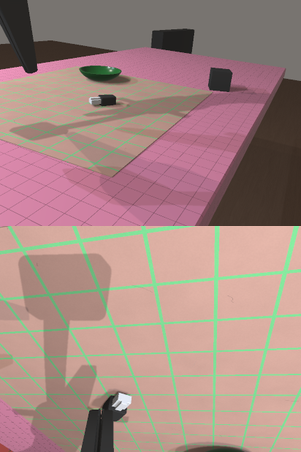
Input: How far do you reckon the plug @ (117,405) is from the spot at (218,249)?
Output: 154 mm.
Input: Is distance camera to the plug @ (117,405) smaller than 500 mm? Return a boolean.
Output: True
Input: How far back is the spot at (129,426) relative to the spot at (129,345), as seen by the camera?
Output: 114 mm.
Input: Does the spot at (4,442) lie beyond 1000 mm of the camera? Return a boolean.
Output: False
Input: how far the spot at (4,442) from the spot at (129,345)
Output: 327 mm.
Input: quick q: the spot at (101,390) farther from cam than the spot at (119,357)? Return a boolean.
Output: True
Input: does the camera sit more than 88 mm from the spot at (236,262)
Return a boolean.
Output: True
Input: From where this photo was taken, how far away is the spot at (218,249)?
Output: 128 mm.
